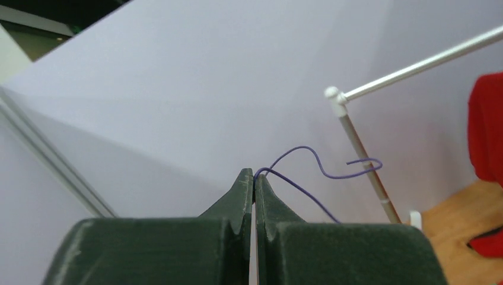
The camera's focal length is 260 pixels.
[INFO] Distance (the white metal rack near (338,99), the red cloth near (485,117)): 364 millimetres
